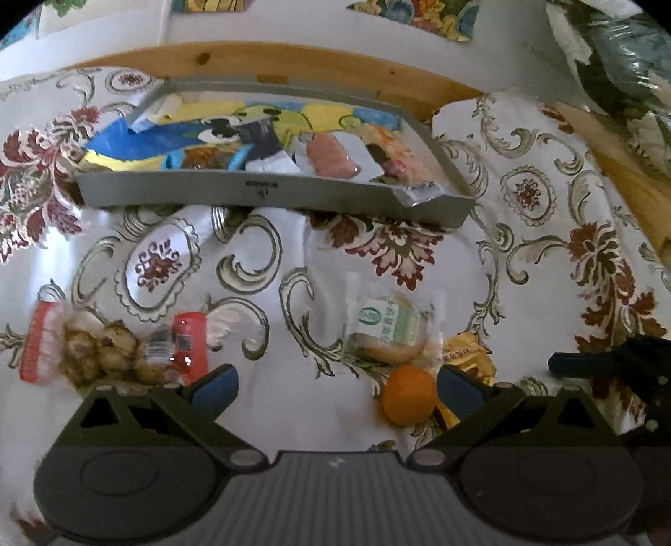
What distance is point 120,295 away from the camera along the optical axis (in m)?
0.171

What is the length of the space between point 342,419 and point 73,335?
17.6 cm

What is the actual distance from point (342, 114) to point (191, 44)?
256mm

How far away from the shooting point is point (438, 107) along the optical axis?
427mm

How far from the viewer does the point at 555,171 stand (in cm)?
26.1

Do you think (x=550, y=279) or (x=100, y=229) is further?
(x=550, y=279)

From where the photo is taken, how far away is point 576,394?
0.227 feet

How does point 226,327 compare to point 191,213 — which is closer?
point 226,327

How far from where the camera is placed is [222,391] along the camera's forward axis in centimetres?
11.6

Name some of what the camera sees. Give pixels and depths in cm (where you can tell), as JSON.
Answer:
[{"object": "gold packet", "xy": [467, 355], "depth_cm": 21.7}, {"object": "green label", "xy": [388, 332], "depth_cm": 20.0}, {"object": "crumpled plastic bag", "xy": [620, 54]}, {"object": "grey tray", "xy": [268, 193], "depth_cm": 22.2}, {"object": "wooden rail", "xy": [293, 63], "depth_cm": 35.8}]

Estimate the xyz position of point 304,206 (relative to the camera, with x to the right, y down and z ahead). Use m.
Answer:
(-0.026, -0.066, 0.236)

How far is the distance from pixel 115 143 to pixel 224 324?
0.225 meters

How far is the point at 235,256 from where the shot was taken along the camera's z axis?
7.97 inches

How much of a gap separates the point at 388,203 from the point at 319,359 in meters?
0.135

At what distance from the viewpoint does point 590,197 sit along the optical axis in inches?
8.72

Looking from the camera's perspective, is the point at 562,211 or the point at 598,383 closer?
the point at 598,383

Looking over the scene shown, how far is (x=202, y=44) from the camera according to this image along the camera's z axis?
30.8 cm

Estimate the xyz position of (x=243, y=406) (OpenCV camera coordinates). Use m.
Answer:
(-0.056, 0.067, 0.168)
